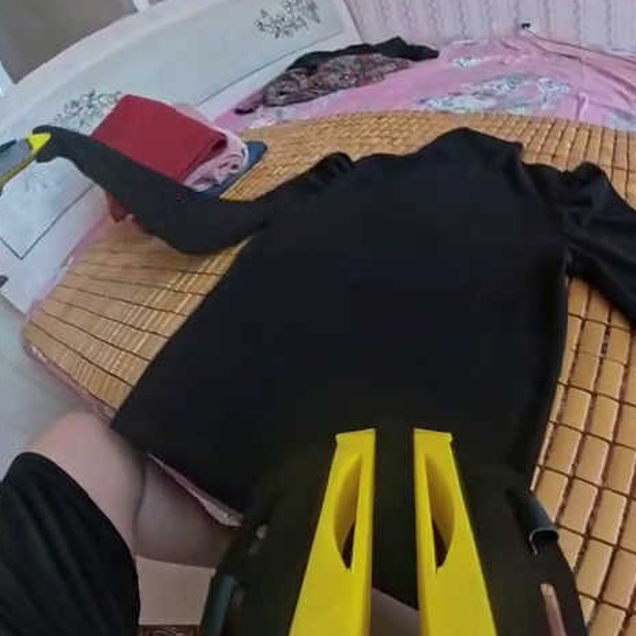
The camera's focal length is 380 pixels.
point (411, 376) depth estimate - 29.6 centimeters.
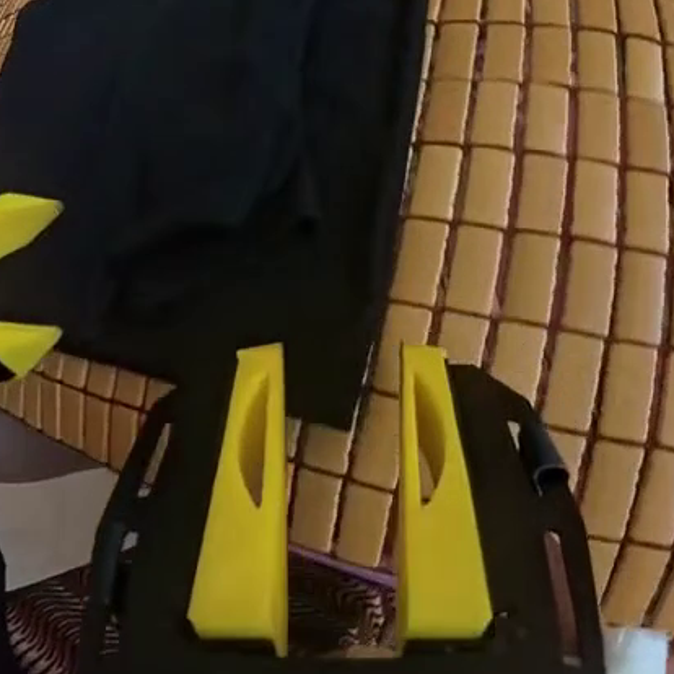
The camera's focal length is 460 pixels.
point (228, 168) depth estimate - 21.2 centimeters.
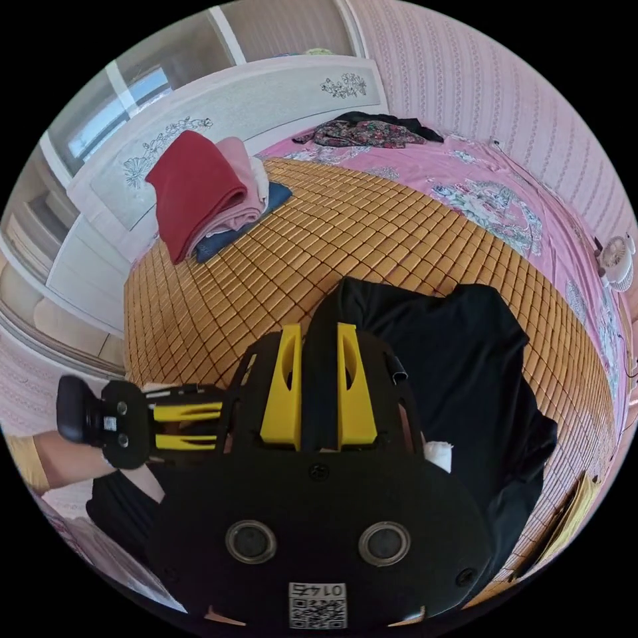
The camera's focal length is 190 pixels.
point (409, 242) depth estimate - 26.0 centimeters.
